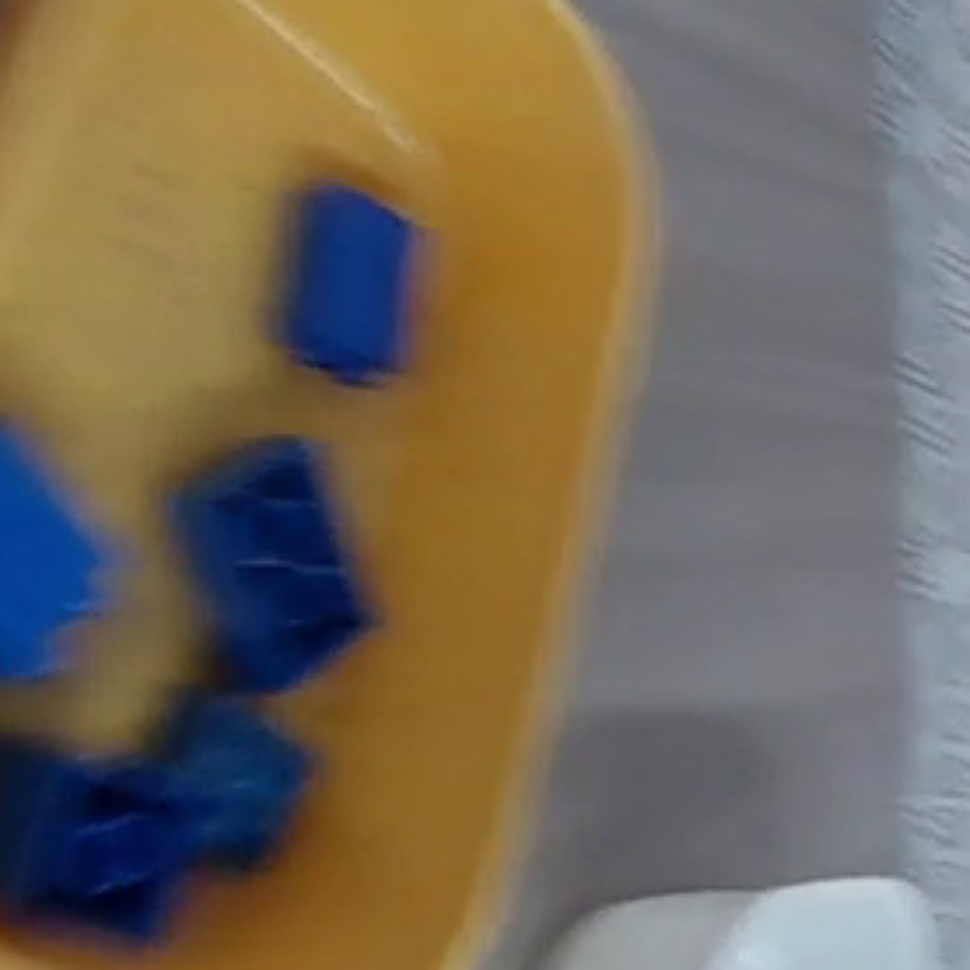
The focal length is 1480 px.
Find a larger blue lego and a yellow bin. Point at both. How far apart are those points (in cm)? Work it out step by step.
Larger blue lego: at (257, 530), depth: about 32.1 cm
Yellow bin: at (278, 5), depth: about 33.2 cm
Difference in the image plane: about 12.6 cm
Depth difference = 33.2 - 32.1 = 1.1 cm
Straight-line distance = sqrt(difference in the image plane^2 + depth difference^2) = sqrt(12.6^2 + 1.1^2) = 12.6 cm
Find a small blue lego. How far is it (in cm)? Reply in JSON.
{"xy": [5, 565], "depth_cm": 26.4}
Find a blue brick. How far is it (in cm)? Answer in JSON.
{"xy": [218, 730], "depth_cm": 31.4}
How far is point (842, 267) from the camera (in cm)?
58.5
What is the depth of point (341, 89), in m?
0.356
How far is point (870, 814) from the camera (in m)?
0.597
